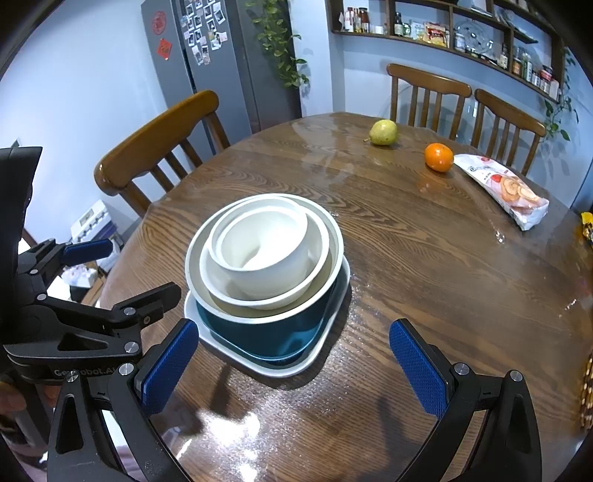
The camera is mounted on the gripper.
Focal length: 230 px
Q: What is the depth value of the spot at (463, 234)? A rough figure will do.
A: About 0.26 m
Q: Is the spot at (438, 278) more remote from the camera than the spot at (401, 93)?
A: No
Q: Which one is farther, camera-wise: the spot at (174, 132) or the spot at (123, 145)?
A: The spot at (174, 132)
